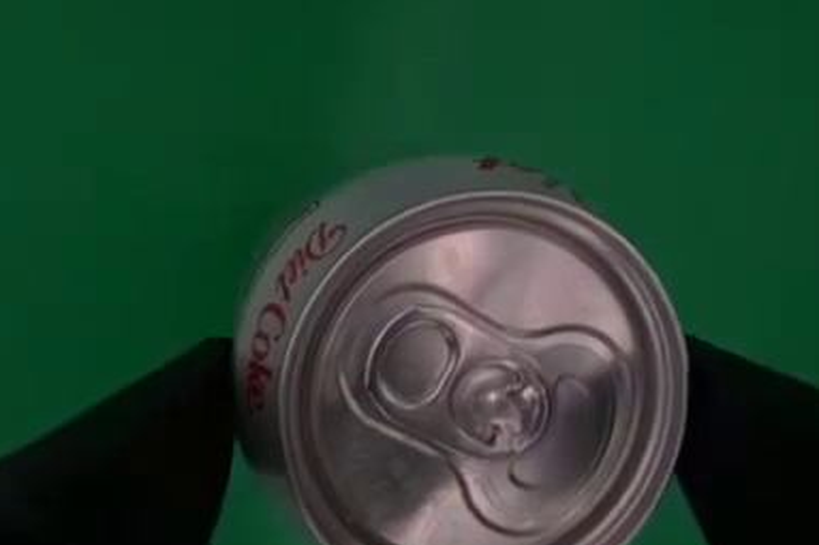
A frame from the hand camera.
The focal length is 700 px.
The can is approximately 5.9 centimetres in width.
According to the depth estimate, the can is 8.5 centimetres from the camera.
